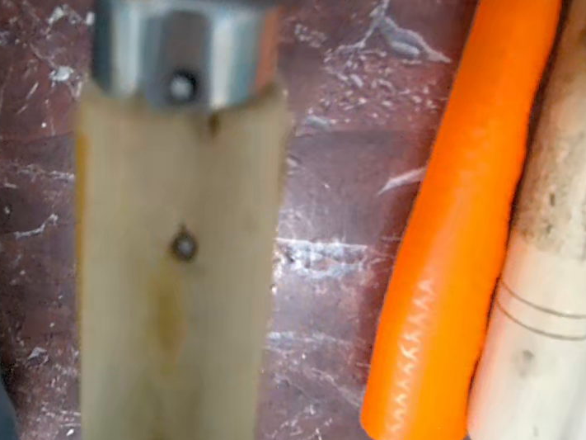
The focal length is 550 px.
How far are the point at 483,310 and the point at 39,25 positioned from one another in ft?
0.46

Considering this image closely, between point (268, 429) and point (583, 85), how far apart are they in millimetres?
136

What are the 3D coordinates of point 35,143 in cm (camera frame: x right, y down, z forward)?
(-7.5, -2.1, 14.8)

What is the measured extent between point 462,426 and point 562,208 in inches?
2.75

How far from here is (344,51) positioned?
148 millimetres

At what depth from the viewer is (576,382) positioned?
172 mm

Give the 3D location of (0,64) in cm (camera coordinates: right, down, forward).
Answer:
(-8.0, -4.0, 13.7)

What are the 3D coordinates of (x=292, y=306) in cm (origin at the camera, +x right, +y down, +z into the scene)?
(-0.2, 2.4, 18.2)

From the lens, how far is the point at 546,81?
155mm

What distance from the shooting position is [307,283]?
7.04 inches

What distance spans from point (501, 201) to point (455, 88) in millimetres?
30

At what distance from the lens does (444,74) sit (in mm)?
155

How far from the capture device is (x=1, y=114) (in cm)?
14.3

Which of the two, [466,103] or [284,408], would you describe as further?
[284,408]

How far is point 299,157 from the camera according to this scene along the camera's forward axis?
0.525 feet

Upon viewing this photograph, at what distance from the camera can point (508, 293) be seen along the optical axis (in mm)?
167

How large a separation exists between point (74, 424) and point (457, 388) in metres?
0.13

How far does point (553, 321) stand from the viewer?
16.2cm

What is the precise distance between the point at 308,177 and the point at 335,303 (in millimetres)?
41

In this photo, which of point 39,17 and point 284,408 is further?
point 284,408
